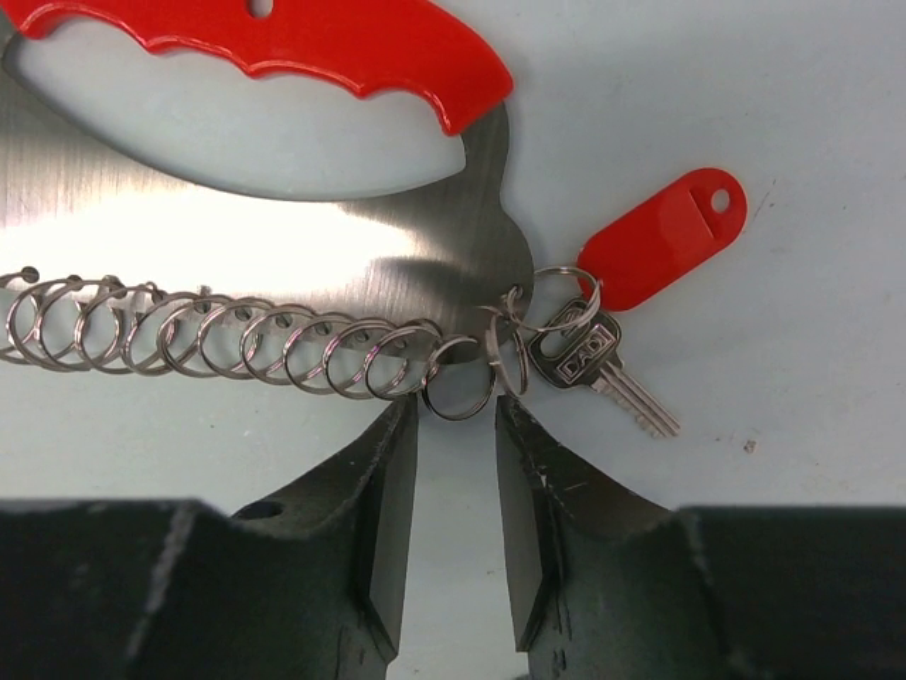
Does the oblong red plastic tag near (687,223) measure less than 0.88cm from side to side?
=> No.
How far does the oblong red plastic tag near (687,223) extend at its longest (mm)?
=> around 44mm
